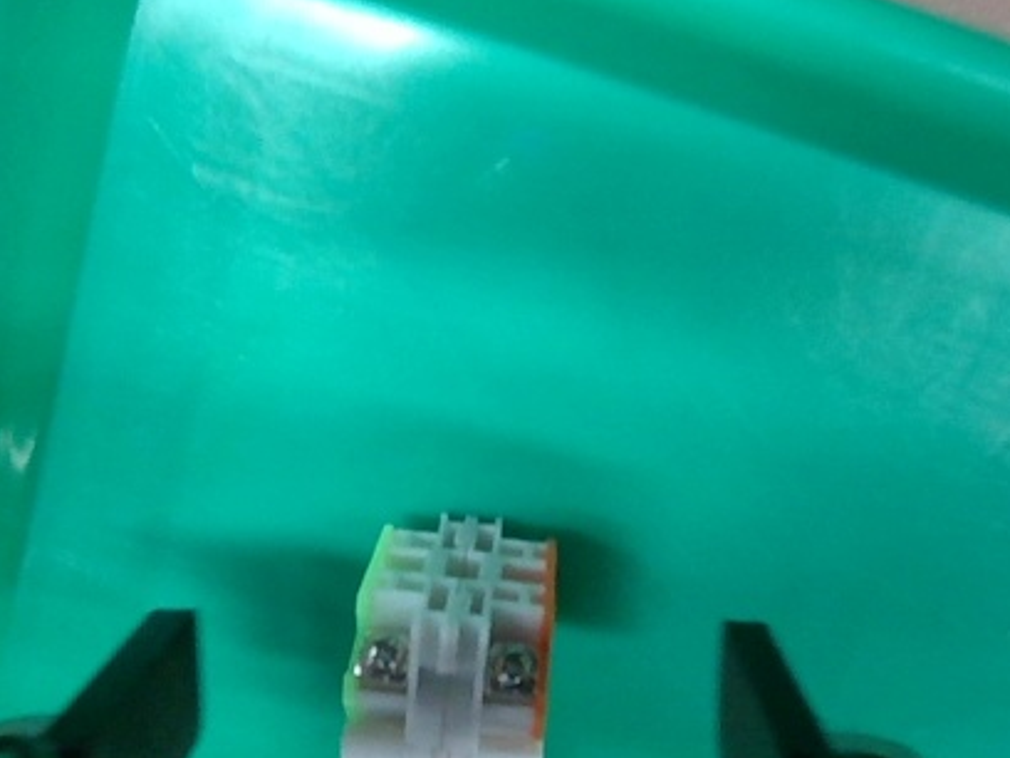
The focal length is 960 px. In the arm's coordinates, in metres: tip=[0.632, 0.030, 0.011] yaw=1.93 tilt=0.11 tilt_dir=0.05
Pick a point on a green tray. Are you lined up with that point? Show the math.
Green tray: at (355, 179)
Going straight down, the gripper lands at: (460, 683)
Error right in the picture: about -0.015 m
Error up in the picture: about 0.085 m
Picture right, in the arm's axes = (cos(yaw), sin(yaw)) = (cos(1.93), sin(1.93)) = (-0.352, 0.936)
Picture up, in the arm's axes = (-sin(yaw), cos(yaw)) = (-0.936, -0.352)
Move = error right * picture right + error up * picture up = -0.015 * (-0.352, 0.936) + 0.085 * (-0.936, -0.352) = (-0.074, -0.044) m
New position = tip + move = (0.632, 0.030) + (-0.074, -0.044) = (0.558, -0.014) m
Length of the move = sqrt((-0.074)^2 + (-0.044)^2) = 0.086 m
Lined up (within 0.02 m)? 0.086 >= 0.02, so no
